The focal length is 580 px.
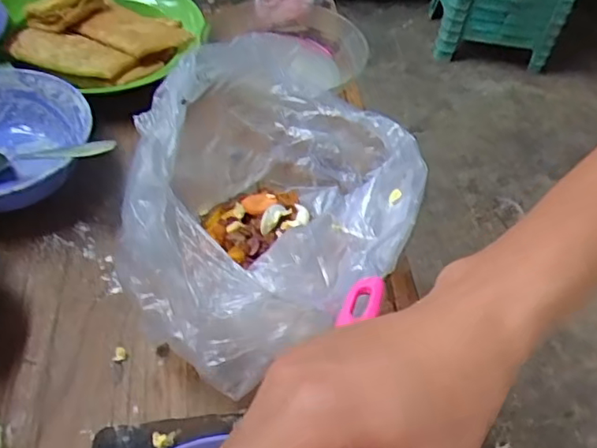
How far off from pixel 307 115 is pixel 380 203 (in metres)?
0.129

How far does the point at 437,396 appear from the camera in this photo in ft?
0.651

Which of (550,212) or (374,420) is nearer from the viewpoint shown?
(374,420)

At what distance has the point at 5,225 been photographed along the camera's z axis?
0.481 meters

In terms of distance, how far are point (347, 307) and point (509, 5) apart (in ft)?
8.921

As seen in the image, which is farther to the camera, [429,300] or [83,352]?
[83,352]

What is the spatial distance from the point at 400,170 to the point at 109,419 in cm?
25.5

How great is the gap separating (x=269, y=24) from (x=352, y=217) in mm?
373

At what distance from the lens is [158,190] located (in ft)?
1.094

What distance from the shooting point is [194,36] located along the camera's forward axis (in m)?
0.639

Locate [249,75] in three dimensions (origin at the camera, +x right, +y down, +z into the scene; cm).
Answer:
(-4.1, -12.6, 49.6)

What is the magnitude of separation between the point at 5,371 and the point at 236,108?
0.263 metres

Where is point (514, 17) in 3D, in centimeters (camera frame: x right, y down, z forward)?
(99.9, -95.3, 266.1)

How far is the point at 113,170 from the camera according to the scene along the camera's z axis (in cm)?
52.1

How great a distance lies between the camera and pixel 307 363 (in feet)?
0.680

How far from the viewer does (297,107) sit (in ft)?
1.633

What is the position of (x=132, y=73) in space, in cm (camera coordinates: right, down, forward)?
(-17.5, -15.9, 62.5)

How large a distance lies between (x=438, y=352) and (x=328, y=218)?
0.641 ft

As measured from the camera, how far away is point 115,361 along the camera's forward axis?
0.397 meters

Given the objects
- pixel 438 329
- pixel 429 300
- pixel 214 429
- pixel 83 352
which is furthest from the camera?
pixel 83 352

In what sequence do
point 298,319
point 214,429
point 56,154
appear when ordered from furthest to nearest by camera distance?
point 56,154
point 214,429
point 298,319

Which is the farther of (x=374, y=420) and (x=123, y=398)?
(x=123, y=398)

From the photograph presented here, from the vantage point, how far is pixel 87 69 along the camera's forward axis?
1.940ft
